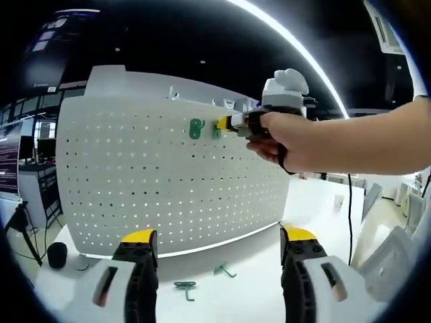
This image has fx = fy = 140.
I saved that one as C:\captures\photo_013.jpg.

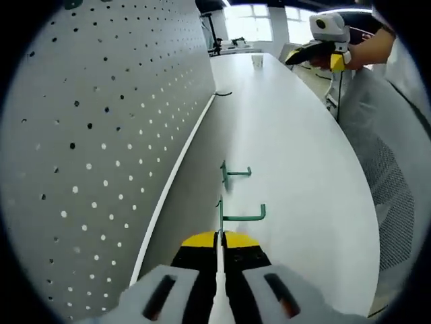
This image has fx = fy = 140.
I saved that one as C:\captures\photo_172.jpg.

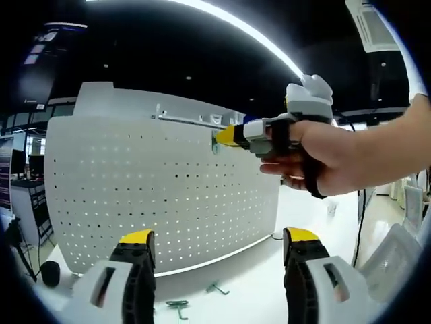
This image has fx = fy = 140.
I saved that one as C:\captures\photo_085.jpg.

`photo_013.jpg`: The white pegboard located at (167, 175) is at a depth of 11.0 inches.
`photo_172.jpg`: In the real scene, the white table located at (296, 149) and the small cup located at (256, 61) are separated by 27.5 inches, point to point.
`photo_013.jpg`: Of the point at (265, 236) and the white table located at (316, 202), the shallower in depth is the point at (265, 236).
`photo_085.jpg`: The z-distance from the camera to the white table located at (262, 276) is 10.5 inches.
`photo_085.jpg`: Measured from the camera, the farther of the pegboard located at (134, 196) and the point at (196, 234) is the point at (196, 234).
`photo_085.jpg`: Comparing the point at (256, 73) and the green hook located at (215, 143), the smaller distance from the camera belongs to the green hook located at (215, 143).
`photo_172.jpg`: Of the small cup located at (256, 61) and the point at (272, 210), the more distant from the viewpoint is the small cup located at (256, 61).
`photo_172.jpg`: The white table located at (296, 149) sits 8.8 inches from the camera.
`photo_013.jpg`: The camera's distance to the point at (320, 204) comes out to 27.5 inches.
